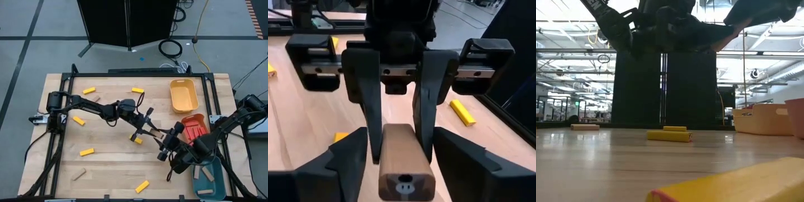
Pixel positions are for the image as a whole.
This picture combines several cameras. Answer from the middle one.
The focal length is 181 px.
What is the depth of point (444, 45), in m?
2.900
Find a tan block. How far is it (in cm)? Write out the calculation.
Position in the image: (404, 157)
Edge pixels: (380, 161), (428, 162)
Span in pixels = sqrt((428 - 380)**2 + (162 - 161)**2) = 48 px
True span ~ 2.2 cm
Distance from the camera = focal length * true span / span in pixels = 181 * 2.2 / 48 = 8.3 cm
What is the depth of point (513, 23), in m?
1.220
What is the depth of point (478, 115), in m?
0.460
